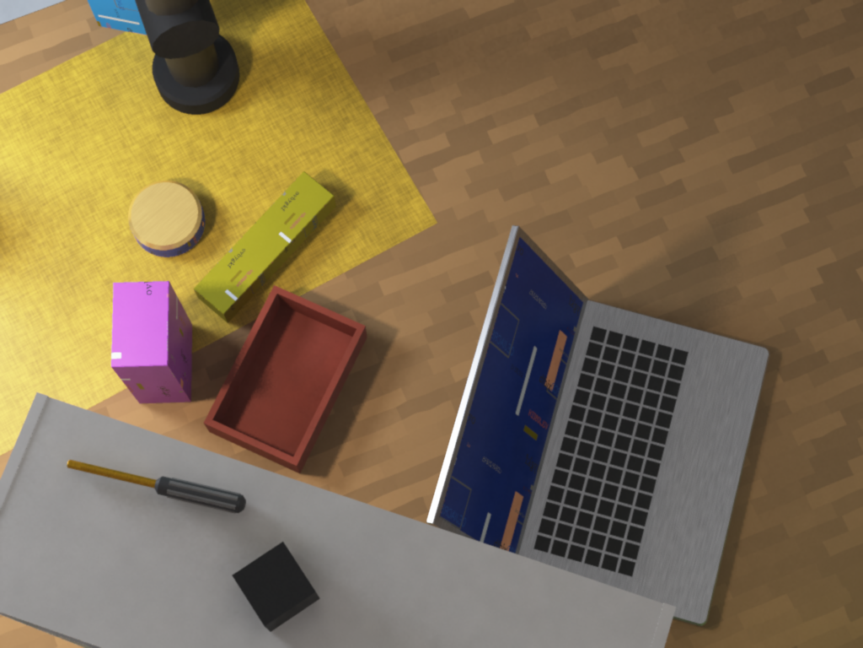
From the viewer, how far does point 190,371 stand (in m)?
1.797

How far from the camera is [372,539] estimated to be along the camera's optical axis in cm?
110.8

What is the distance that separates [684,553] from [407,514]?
0.307 m

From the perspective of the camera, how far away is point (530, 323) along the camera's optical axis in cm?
170.4

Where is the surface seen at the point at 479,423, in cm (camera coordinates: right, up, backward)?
(5.0, -10.2, -163.1)

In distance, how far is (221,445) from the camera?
5.860 feet

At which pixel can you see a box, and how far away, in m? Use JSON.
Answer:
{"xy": [152, 342], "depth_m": 1.649}

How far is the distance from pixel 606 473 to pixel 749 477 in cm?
16.1

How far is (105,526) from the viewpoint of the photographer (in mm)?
1111

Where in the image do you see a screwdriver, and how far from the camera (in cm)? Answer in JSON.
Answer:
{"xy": [174, 488], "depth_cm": 110.5}

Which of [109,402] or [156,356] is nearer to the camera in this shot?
[156,356]

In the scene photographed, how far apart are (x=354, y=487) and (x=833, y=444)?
1.766ft

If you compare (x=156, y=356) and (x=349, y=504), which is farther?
(x=156, y=356)

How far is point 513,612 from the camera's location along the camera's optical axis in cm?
109.3

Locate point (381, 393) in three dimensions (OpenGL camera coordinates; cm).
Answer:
(-5.7, -7.9, -180.2)

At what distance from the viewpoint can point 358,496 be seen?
1.769m

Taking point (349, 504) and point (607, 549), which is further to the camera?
point (607, 549)

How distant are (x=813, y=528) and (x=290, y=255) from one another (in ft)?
2.187

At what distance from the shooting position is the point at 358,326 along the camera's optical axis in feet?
5.824
